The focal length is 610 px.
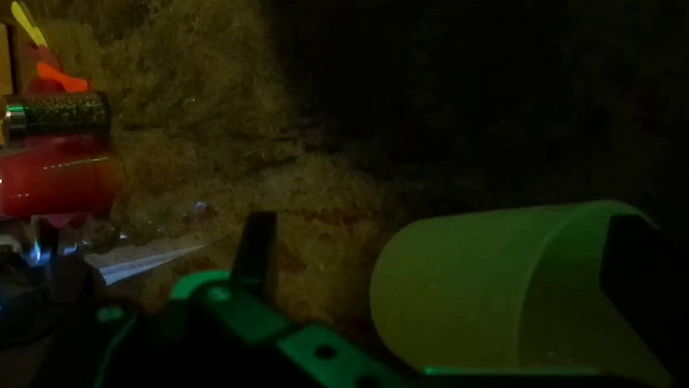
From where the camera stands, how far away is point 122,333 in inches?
4.01

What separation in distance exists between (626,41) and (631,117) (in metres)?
0.025

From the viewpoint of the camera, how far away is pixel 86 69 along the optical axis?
2.055 feet

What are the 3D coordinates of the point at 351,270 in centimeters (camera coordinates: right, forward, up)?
(0.4, 33.1, -4.1)

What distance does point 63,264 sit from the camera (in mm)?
786

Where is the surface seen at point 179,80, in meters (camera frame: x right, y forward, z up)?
(-0.126, 0.458, 0.087)

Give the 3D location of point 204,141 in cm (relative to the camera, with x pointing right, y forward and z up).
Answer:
(-10.3, 44.2, 3.9)

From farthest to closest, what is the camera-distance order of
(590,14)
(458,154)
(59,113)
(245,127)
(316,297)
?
(59,113) → (245,127) → (316,297) → (458,154) → (590,14)

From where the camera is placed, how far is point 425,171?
27.7cm

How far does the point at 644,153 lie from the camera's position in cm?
20.1

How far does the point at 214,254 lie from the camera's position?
459 millimetres

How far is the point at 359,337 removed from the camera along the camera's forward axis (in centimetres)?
33.6

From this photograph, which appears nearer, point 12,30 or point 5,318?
point 5,318

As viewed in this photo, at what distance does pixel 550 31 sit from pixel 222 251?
0.299 m

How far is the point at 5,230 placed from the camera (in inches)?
32.05

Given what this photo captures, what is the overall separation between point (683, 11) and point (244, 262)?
0.152m

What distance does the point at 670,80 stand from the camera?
0.191 meters

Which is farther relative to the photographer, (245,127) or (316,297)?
(245,127)

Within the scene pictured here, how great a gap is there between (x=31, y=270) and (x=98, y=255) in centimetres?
25.4

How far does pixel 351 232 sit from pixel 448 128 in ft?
0.294

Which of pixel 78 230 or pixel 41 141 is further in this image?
pixel 78 230

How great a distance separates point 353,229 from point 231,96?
139mm

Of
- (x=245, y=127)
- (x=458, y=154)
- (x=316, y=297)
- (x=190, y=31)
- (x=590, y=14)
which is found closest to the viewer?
(x=590, y=14)
